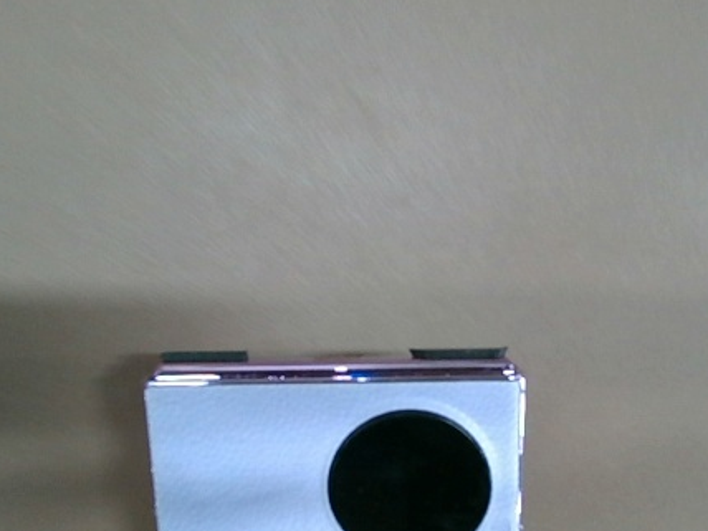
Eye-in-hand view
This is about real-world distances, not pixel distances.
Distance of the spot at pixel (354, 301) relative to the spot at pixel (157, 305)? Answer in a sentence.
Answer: The distance is about 47 millimetres.
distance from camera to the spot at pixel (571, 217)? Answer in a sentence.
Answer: It's about 183 millimetres away.
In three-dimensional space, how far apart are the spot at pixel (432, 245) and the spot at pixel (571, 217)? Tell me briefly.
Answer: Roughly 44 millimetres in a straight line.
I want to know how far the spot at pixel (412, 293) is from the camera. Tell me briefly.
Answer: About 168 millimetres from the camera.
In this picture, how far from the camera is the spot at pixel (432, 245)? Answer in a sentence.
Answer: I'd estimate 170 millimetres.
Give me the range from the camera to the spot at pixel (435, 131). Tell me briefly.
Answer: Around 169 millimetres.
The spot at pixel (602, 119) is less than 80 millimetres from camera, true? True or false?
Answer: False
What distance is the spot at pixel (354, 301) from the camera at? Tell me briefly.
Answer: Around 164 millimetres.
